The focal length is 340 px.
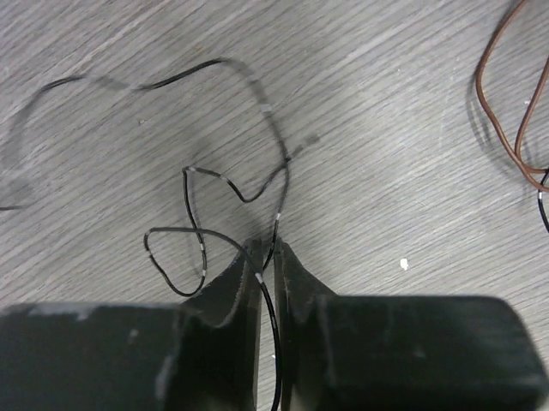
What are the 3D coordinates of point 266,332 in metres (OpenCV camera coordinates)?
(-0.004, 0.062, 0.167)

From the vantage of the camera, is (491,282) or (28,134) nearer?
(28,134)

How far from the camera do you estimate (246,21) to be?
0.12 metres

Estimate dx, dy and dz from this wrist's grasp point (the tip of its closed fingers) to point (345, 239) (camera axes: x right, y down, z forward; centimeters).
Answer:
(3.4, -0.4, 0.1)

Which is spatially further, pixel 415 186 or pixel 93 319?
pixel 415 186

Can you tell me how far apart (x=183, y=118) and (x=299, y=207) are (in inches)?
2.37

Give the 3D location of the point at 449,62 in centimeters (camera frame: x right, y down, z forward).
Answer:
(6.6, -5.5, 12.6)

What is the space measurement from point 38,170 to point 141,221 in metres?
0.05

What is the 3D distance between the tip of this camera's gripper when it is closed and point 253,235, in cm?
0.9

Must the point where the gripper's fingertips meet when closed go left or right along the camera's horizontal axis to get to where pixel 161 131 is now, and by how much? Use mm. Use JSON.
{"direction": "left", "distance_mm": 42}

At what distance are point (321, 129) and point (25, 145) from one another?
12.2 centimetres

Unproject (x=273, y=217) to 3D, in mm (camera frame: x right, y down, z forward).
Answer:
(-1, 5, 147)

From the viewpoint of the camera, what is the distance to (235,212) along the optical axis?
146 millimetres

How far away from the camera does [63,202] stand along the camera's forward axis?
0.14m

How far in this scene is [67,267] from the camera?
15.6 centimetres

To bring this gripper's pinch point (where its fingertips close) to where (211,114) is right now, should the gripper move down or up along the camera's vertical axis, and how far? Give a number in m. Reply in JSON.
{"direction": "up", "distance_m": 0.055}

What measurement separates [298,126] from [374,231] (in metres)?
0.06

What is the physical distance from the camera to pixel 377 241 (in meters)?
0.15

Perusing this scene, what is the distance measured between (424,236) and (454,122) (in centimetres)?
5.0

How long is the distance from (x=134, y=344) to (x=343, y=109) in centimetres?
12.0

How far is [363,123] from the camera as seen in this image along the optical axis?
134mm

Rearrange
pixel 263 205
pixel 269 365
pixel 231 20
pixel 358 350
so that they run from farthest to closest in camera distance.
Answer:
pixel 269 365
pixel 263 205
pixel 231 20
pixel 358 350

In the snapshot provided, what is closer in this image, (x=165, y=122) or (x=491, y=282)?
(x=165, y=122)

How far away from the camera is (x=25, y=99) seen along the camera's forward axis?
13.2cm

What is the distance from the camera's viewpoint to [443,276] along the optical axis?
0.16 metres

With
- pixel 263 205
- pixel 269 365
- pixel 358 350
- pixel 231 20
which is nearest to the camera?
pixel 358 350

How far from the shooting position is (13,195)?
0.14 meters
